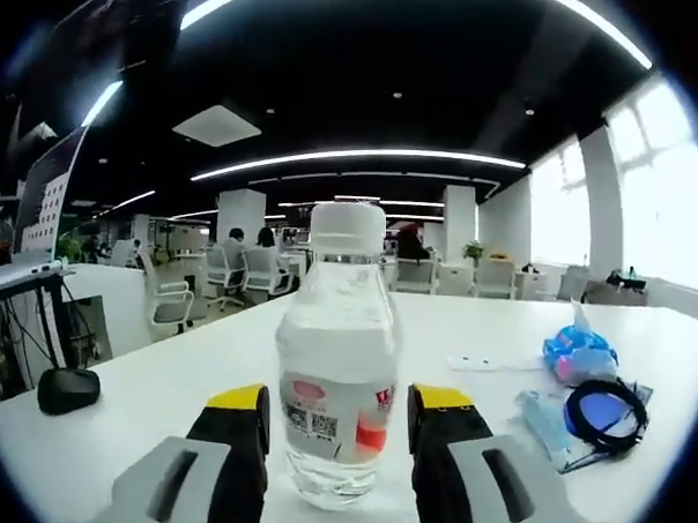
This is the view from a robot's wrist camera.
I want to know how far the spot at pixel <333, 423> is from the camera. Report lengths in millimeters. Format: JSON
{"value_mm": 88}

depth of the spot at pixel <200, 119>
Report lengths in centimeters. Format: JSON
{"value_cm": 267.5}

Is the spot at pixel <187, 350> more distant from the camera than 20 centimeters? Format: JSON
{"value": true}

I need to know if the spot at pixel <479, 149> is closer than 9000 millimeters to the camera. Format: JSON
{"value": true}

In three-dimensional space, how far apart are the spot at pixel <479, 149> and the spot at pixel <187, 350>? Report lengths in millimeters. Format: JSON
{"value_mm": 4810}

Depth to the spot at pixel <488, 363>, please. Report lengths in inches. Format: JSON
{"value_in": 12.2}

